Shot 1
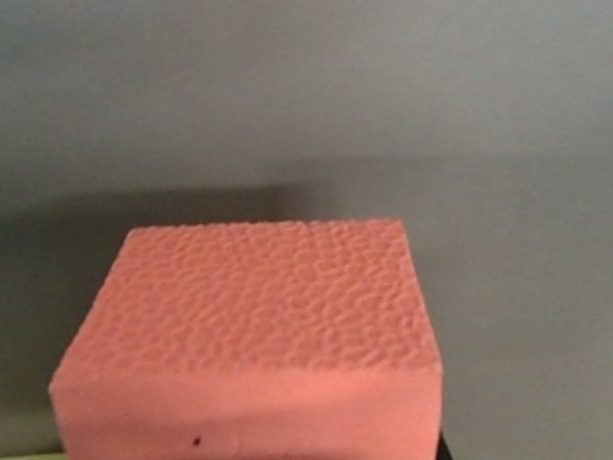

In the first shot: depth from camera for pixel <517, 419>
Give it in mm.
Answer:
Somewhere near 250 mm.
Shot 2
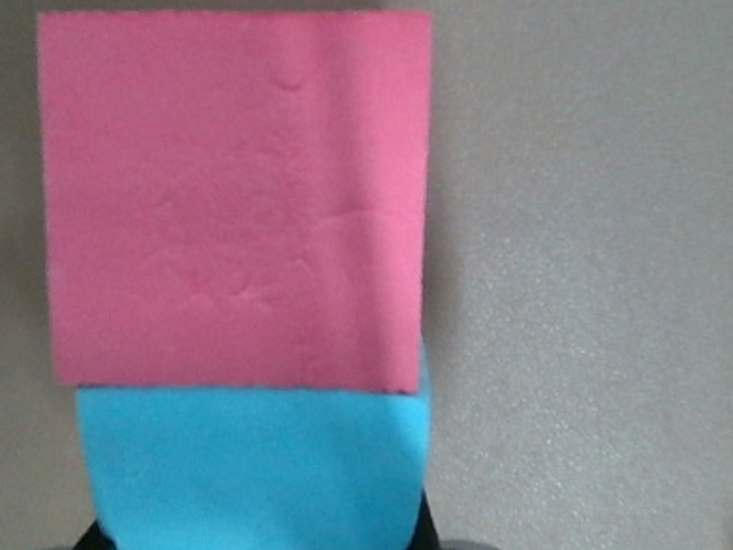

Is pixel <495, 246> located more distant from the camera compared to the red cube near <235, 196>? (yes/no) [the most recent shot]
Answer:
Yes.
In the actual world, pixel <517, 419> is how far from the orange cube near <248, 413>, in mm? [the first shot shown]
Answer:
Just about 155 mm.
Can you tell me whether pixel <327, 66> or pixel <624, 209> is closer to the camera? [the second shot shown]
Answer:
That's pixel <327, 66>.
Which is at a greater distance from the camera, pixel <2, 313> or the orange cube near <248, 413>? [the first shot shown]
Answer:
pixel <2, 313>
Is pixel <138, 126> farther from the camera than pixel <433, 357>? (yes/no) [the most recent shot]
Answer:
No.
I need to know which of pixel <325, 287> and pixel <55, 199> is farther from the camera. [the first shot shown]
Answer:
Pixel <55, 199>, I'd say.
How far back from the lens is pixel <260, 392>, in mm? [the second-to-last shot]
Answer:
Estimated at 117 mm.
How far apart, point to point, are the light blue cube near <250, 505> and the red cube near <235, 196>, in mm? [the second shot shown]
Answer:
Approximately 50 mm.
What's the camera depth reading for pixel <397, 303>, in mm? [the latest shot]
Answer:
About 108 mm from the camera.
